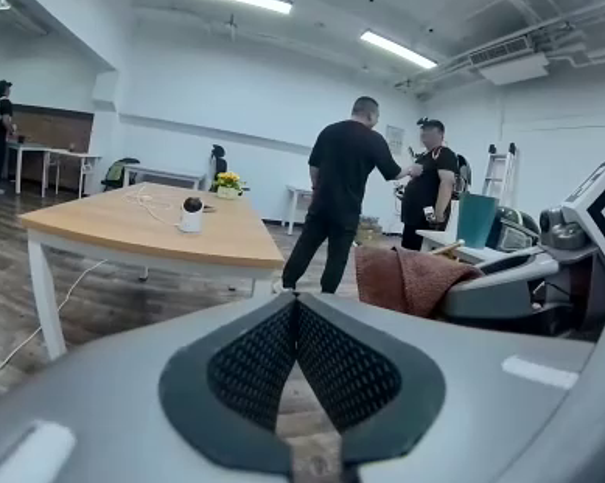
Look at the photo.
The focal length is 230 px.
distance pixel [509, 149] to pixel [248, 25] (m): 4.3
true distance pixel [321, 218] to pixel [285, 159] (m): 2.5
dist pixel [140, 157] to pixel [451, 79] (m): 5.6
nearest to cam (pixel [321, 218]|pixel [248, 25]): pixel [321, 218]
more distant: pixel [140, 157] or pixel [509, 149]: pixel [140, 157]
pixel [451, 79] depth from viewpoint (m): 3.2
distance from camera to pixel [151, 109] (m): 2.8
